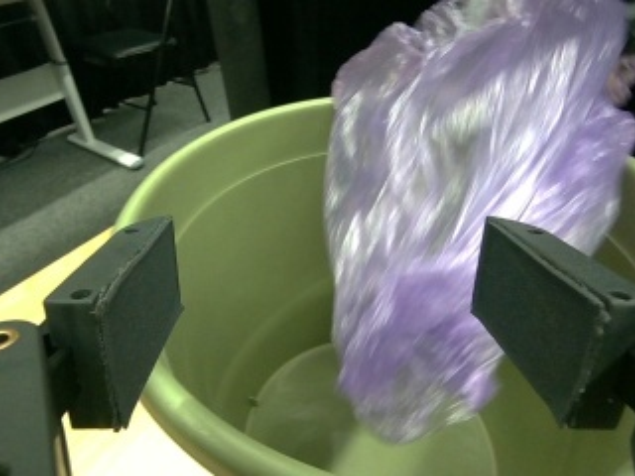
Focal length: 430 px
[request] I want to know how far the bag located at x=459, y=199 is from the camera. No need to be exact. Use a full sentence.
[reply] Seen from the camera, the bag located at x=459, y=199 lies at a depth of 176mm.
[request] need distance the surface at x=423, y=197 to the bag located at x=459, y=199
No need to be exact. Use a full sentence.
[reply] The surface at x=423, y=197 and the bag located at x=459, y=199 are 14mm apart.
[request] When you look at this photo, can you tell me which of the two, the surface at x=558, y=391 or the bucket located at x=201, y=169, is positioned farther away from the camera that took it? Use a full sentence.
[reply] Ranking the surface at x=558, y=391 and the bucket located at x=201, y=169 by depth, the farther comes out as the bucket located at x=201, y=169.
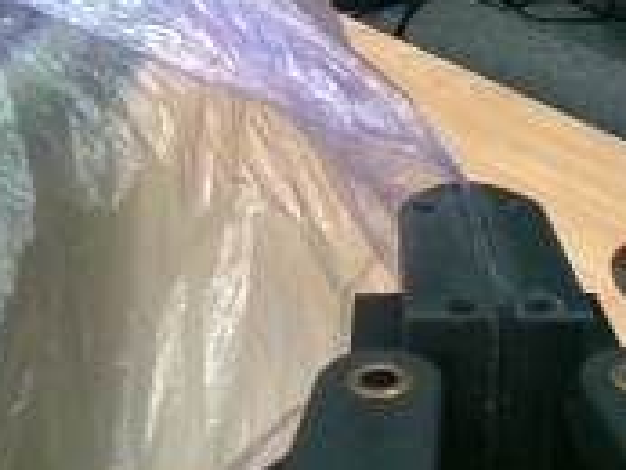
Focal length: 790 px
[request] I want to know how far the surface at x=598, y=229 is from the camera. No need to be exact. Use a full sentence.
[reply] Seen from the camera, the surface at x=598, y=229 lies at a depth of 359mm.
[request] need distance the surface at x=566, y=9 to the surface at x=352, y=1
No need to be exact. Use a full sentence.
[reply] The surface at x=566, y=9 and the surface at x=352, y=1 are 521mm apart.
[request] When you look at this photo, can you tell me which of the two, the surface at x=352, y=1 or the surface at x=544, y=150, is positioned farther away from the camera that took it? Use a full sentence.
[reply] Ranking the surface at x=352, y=1 and the surface at x=544, y=150 by depth, the farther comes out as the surface at x=352, y=1.
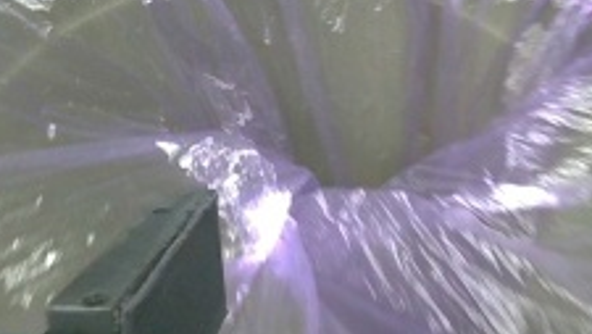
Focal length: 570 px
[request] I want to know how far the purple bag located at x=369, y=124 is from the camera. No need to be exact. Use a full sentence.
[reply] Seen from the camera, the purple bag located at x=369, y=124 lies at a depth of 261mm.
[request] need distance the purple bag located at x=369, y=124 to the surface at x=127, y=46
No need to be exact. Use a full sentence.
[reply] The purple bag located at x=369, y=124 and the surface at x=127, y=46 are 107mm apart.
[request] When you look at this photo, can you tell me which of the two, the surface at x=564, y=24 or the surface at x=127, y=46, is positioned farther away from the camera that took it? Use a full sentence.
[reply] Ranking the surface at x=564, y=24 and the surface at x=127, y=46 by depth, the farther comes out as the surface at x=127, y=46.
